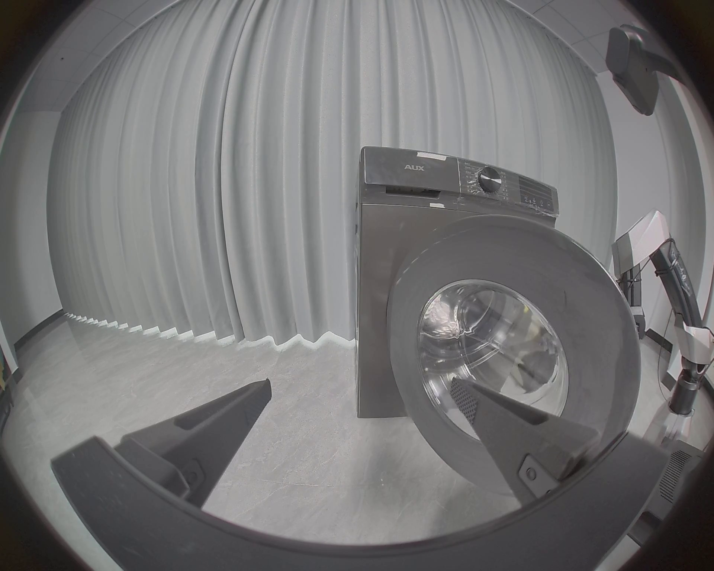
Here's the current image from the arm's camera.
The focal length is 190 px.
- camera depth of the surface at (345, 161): 78.3 centimetres.
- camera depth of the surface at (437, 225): 40.2 centimetres.
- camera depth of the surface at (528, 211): 38.6 centimetres.
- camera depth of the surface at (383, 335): 49.3 centimetres.
